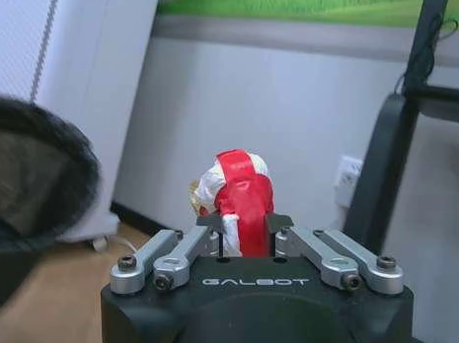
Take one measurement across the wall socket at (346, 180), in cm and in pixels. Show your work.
True span ≈ 12.0 cm
Edge pixels: (339, 204), (353, 158)
Apparent span = √((353 - 339)² + (204 - 158)²) = 48 px
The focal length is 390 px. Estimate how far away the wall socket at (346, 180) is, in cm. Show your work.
Depth = focal length · true span / apparent span = 390 · 12.0 / 48 = 97.5 cm
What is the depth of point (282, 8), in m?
1.115
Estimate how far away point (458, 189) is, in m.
0.836
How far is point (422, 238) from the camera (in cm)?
86.5
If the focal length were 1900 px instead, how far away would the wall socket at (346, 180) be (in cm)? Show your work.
Depth = focal length · true span / apparent span = 1900 · 12.0 / 48 = 475.0 cm
